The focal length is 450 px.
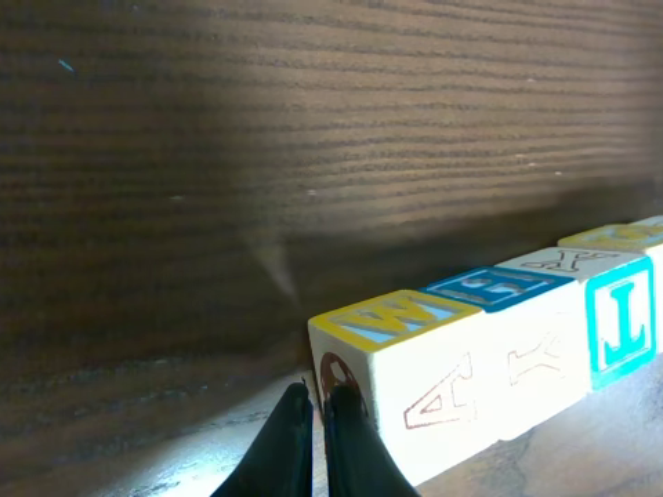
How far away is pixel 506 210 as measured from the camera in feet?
0.46

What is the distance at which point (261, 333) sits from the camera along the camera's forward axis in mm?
104

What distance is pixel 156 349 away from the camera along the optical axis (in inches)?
3.65

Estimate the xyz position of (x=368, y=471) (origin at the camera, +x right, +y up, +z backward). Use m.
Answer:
(0.005, -0.030, -0.060)

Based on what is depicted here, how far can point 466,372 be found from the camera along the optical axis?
9.3 cm

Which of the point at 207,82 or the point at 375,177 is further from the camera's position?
the point at 375,177

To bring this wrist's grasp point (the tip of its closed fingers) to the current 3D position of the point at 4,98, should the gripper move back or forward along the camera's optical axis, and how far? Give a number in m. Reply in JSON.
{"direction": "back", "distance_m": 0.018}

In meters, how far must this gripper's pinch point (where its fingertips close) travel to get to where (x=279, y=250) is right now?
0.04

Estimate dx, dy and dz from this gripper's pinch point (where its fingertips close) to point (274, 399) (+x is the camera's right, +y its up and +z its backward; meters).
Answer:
(-0.010, -0.002, -0.011)

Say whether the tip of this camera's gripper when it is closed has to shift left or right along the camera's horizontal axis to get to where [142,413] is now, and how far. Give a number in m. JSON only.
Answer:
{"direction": "left", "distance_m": 0.036}

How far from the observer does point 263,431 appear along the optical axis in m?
0.07

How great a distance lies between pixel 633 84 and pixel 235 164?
0.16 metres

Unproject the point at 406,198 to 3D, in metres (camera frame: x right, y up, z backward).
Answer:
(0.020, 0.014, -0.122)

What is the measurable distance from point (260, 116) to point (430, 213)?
0.05 meters

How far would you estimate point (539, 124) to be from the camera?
14.6 centimetres

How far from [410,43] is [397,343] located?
8.0 cm

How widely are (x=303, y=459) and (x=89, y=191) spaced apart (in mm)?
63

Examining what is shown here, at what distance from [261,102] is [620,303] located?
0.10m

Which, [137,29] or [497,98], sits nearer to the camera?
[137,29]

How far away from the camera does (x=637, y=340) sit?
119 millimetres

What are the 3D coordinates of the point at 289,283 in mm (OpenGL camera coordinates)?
(-10, -8, -106)

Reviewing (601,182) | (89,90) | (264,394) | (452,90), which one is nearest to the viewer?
(89,90)

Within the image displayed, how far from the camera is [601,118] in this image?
0.531 ft

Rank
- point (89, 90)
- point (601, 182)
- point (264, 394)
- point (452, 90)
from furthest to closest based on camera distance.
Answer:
point (601, 182) > point (452, 90) > point (264, 394) > point (89, 90)

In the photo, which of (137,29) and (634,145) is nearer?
(137,29)

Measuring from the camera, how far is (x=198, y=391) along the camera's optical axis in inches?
3.83

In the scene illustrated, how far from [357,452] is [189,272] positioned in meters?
0.05
